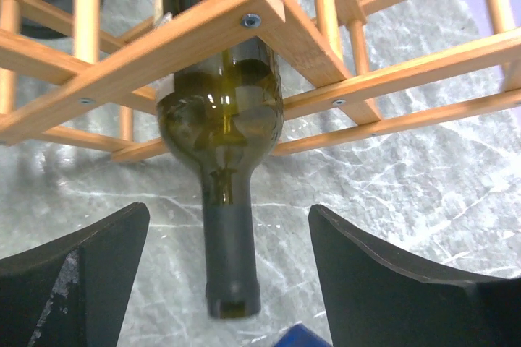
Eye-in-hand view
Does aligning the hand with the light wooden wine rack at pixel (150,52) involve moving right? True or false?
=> false
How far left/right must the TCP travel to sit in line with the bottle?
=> 0.2 inches left
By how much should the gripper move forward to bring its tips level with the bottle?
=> 2.1 inches
